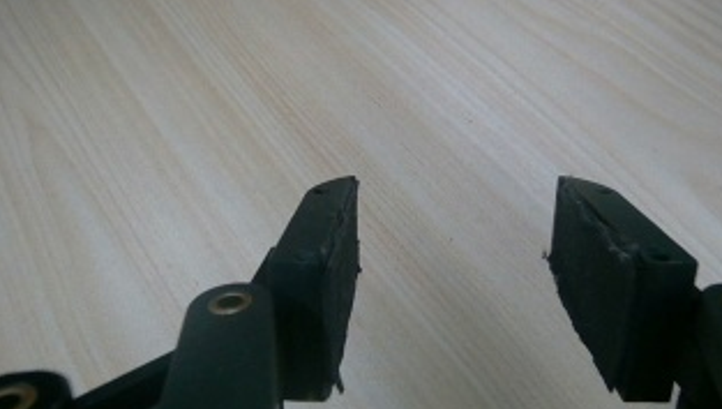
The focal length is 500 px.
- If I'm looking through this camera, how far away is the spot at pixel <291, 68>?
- ~8.2in
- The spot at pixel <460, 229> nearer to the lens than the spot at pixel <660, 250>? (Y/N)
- N
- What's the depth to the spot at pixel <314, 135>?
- ~7.6in
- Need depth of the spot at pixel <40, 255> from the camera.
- ~7.5in
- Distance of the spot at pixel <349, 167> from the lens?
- ~7.4in
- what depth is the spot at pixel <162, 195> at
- ~7.6in
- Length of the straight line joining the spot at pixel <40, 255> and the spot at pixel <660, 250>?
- ~7.9in
